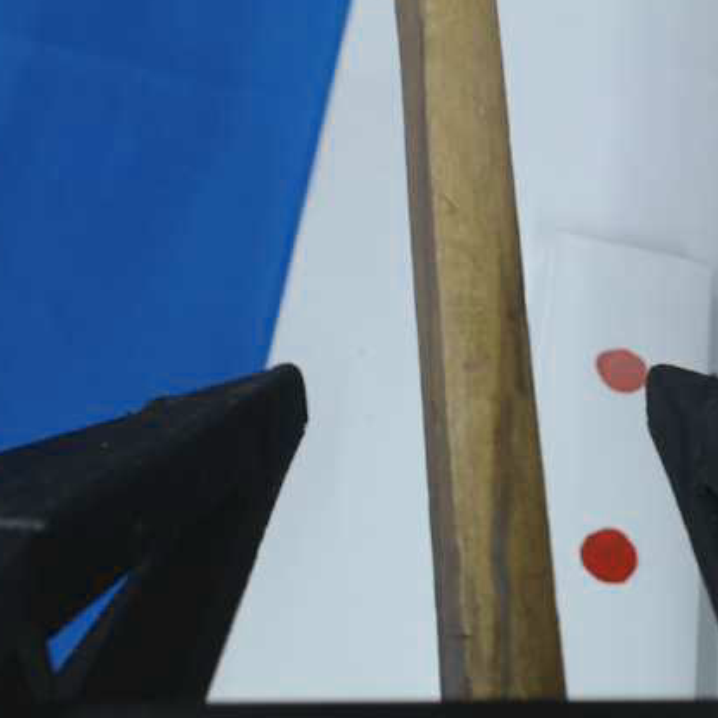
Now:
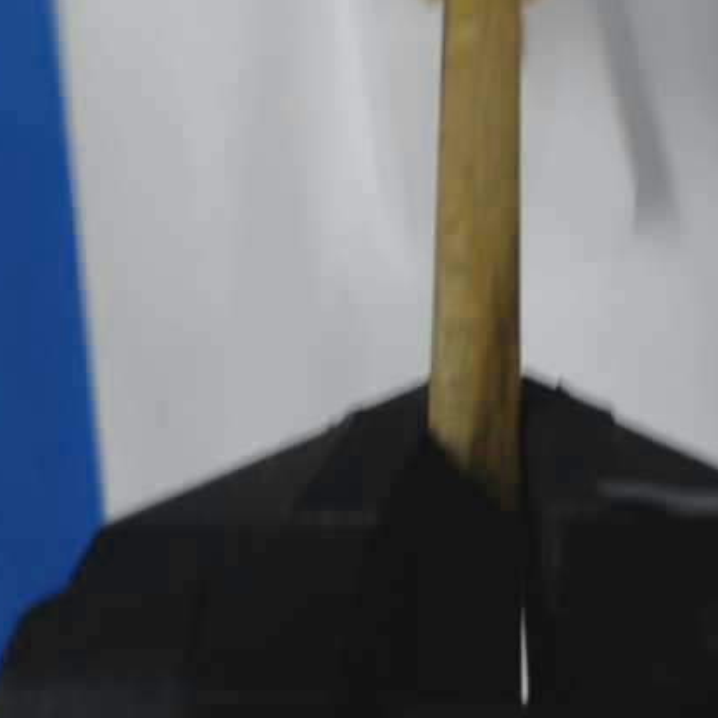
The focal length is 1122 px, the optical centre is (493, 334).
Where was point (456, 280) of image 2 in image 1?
moved
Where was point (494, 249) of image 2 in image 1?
moved
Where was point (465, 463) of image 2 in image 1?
moved
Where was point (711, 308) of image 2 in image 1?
out of view
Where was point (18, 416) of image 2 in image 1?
out of view
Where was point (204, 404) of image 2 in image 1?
out of view
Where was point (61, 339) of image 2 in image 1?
out of view
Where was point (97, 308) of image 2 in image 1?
out of view
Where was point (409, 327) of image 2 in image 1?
out of view
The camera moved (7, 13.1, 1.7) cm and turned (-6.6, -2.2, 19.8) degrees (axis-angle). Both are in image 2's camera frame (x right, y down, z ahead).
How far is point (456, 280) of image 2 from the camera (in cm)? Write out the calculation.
Match in image 1: it moved, so can't triangulate
Depth by eye ≈ 12.8 cm
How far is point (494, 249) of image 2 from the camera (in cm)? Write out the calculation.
Match in image 1: it moved, so can't triangulate
Depth by eye ≈ 12.9 cm
